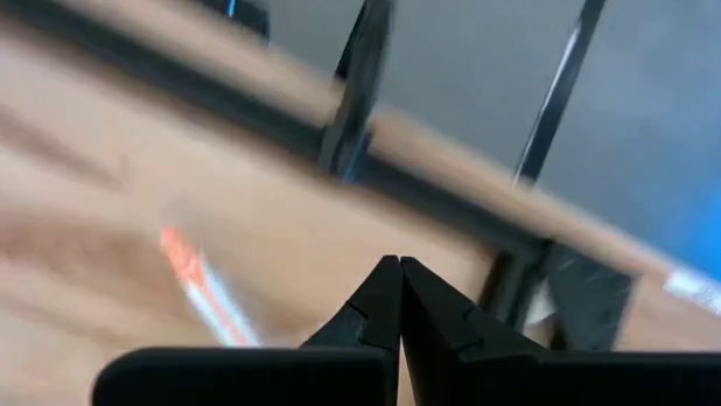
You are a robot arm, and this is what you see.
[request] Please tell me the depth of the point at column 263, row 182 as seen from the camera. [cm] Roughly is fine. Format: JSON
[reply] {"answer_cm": 19}
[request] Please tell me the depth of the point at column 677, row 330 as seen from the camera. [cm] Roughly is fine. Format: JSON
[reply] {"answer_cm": 25}
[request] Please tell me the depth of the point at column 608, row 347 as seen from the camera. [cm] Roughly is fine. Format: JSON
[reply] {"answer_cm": 21}
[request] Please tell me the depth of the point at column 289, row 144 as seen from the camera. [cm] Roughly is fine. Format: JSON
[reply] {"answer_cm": 19}
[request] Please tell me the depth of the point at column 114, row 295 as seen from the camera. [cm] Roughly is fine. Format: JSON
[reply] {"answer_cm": 18}
